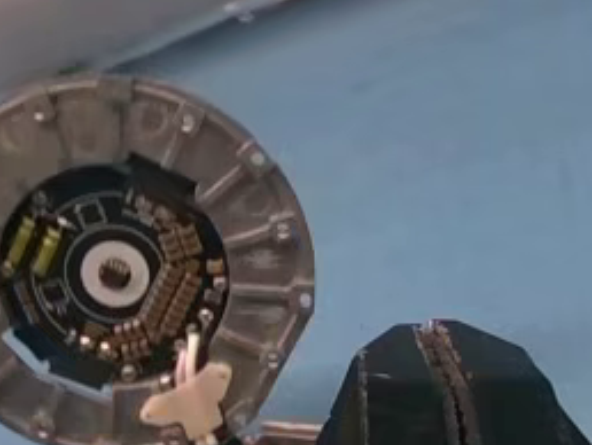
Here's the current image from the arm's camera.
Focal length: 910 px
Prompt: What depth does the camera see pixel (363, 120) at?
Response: 36.6 cm

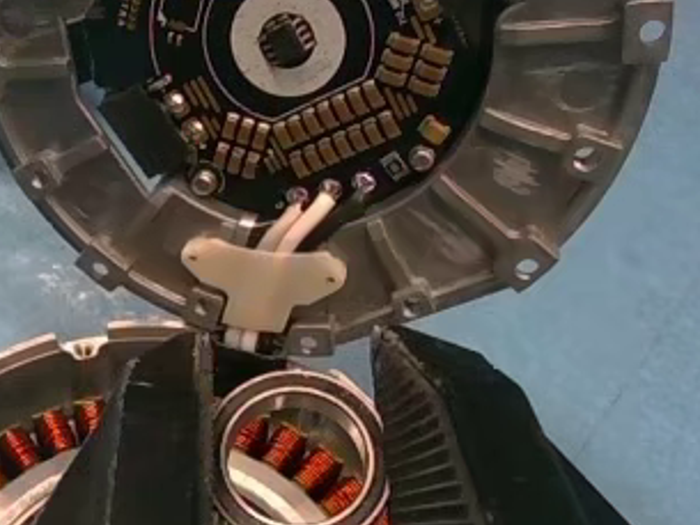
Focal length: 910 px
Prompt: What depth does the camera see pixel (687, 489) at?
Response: 16.7 cm

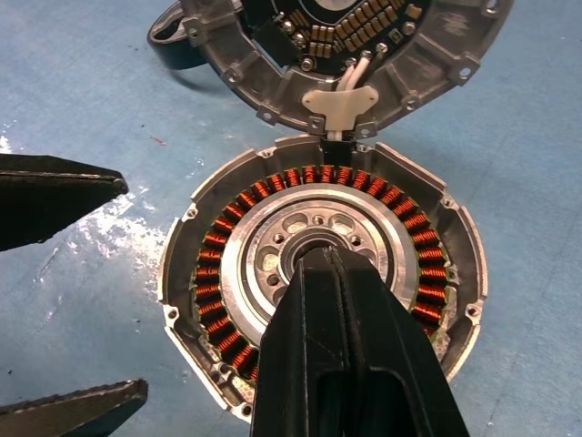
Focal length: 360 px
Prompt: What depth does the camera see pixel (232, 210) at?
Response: 11.7 cm

